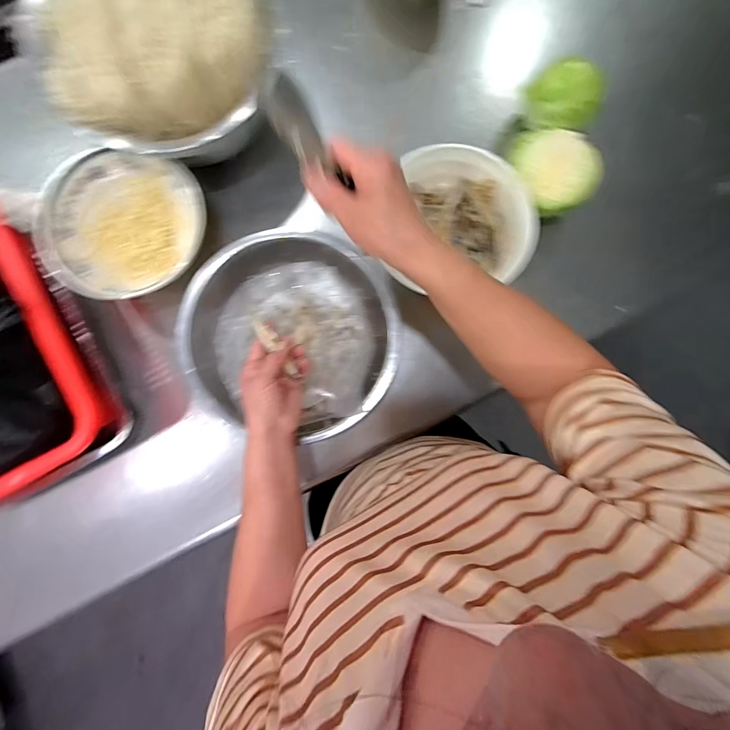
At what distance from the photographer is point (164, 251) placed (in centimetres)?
54.1

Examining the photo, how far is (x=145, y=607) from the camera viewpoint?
3.729ft

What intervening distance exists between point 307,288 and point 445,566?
1.306 feet

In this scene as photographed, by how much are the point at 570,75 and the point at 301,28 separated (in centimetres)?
42.5

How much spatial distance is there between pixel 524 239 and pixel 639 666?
1.527ft

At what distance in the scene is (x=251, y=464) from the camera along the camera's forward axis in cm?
39.7

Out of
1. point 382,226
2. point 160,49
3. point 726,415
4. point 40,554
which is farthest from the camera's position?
point 726,415

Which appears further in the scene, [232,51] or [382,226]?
[232,51]

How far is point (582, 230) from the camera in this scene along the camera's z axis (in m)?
1.602

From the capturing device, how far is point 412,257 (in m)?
0.298

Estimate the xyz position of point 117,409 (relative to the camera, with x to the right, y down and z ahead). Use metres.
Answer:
(-0.367, 0.066, 0.520)

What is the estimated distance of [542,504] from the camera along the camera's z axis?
0.816 feet

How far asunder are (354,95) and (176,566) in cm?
137.6

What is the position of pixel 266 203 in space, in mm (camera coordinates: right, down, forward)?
(-162, -266, 576)

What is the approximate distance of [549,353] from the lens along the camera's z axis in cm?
31.8

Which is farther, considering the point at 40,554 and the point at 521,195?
the point at 40,554

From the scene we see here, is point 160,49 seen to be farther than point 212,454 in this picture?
No

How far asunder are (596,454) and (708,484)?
61mm

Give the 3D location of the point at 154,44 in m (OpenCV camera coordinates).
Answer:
(-0.260, -0.397, 0.432)

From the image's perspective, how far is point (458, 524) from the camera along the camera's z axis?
26.5cm

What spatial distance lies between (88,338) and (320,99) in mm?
521

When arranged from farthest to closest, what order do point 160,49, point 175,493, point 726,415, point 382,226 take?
point 726,415 → point 175,493 → point 160,49 → point 382,226

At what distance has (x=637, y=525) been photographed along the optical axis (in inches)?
8.08
